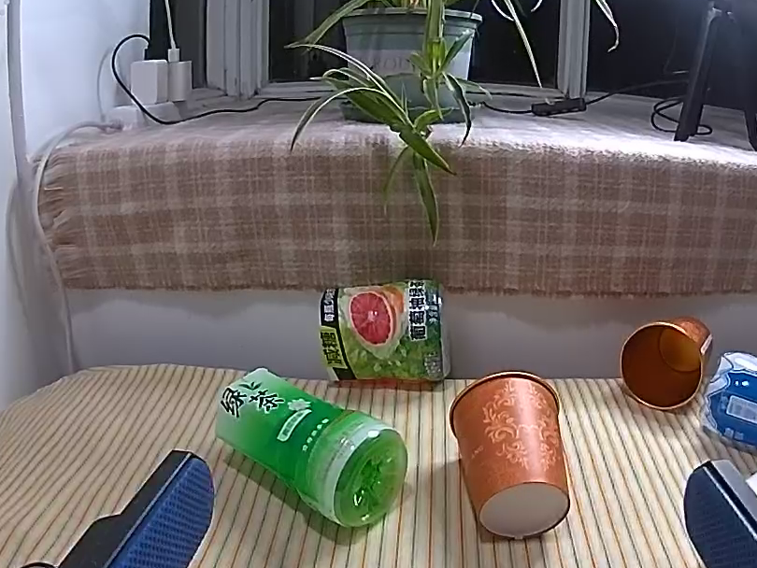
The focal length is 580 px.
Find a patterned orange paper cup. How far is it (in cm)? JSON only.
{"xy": [514, 465], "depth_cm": 29.6}
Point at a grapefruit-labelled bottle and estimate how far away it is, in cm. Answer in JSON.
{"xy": [383, 332], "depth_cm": 43.0}
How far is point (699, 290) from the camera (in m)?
0.497
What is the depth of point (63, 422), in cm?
37.7
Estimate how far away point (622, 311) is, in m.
0.502
